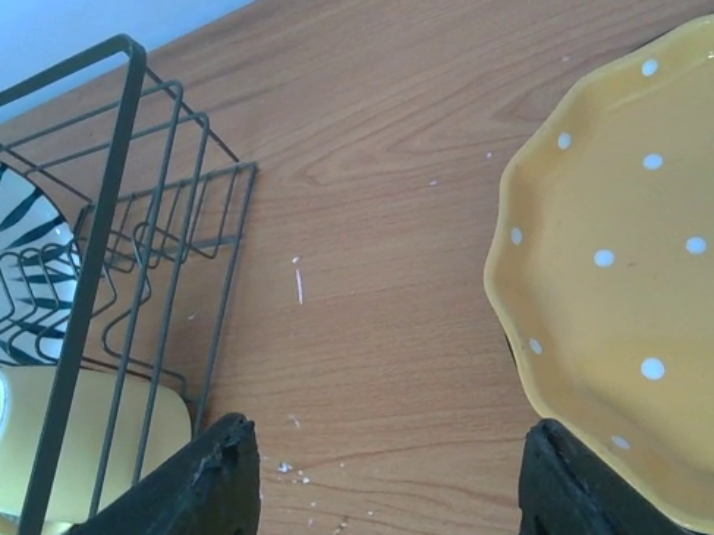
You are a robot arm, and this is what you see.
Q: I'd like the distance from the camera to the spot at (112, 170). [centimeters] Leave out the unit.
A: 30.1
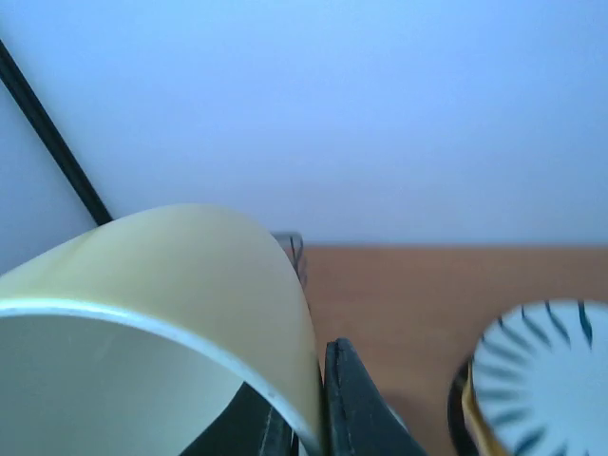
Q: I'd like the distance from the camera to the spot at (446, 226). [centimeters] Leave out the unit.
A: 62.7
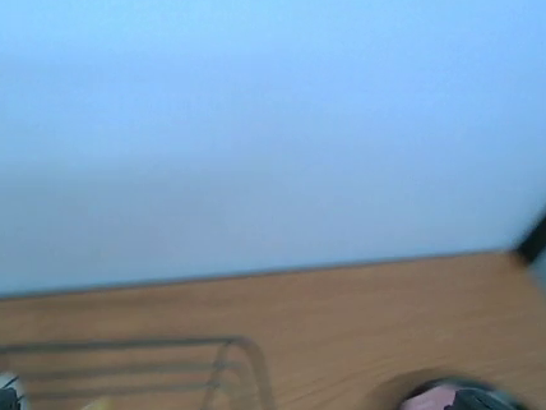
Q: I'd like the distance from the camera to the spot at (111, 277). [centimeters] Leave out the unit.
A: 59.5
